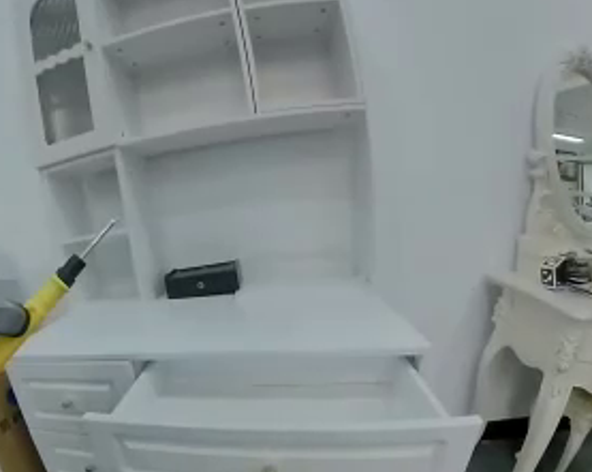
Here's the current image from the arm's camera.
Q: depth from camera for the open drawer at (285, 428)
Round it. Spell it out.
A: Thirty-nine centimetres
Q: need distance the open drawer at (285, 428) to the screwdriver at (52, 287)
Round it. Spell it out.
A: Thirty-five centimetres
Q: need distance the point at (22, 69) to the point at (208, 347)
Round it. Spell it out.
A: One hundred seven centimetres
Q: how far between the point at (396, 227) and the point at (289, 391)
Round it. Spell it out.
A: Seventy-two centimetres
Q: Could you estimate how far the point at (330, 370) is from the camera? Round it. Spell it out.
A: Sixty-nine centimetres
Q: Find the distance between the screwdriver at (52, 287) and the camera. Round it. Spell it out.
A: Eighteen centimetres
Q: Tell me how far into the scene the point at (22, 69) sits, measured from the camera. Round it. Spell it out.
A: Eighty-one centimetres
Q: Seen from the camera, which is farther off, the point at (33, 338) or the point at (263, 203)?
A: The point at (263, 203)
